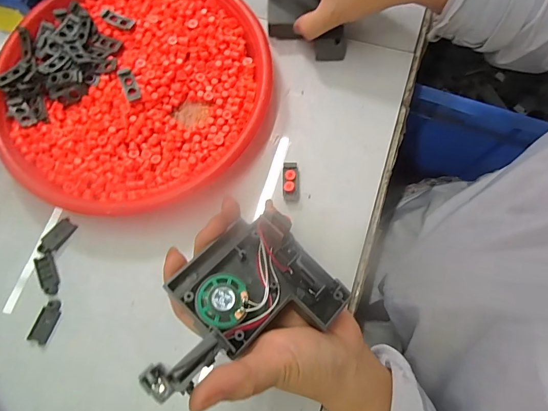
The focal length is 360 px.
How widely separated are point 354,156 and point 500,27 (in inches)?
6.43

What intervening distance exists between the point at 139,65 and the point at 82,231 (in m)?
0.164

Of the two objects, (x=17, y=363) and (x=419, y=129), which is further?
(x=419, y=129)

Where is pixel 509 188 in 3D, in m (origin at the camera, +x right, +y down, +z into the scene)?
(0.155, -0.011, 0.237)

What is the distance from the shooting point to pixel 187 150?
12.96 inches

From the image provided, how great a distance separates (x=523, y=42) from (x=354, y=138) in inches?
6.51

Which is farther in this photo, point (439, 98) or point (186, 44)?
point (439, 98)

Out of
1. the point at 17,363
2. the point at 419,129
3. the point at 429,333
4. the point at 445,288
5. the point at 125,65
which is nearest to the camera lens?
the point at 445,288

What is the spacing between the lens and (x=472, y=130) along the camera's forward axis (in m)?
0.418

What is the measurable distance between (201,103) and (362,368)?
265 mm

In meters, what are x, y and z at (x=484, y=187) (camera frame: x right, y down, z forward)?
(0.154, -0.013, 0.264)

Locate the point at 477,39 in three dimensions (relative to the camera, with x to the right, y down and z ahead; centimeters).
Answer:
(18.2, -14.8, 32.1)

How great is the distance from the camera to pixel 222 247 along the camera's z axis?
22.4 centimetres

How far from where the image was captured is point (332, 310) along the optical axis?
0.227 m

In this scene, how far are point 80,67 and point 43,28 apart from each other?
0.061 meters

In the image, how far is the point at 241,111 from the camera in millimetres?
334

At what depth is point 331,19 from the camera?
313 millimetres

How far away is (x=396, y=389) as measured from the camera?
227mm

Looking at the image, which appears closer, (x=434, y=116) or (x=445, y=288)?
(x=445, y=288)

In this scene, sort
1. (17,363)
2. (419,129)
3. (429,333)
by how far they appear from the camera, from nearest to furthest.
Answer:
1. (429,333)
2. (17,363)
3. (419,129)

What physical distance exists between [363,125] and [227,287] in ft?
0.707

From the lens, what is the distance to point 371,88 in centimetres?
35.1

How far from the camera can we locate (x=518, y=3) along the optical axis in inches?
11.58
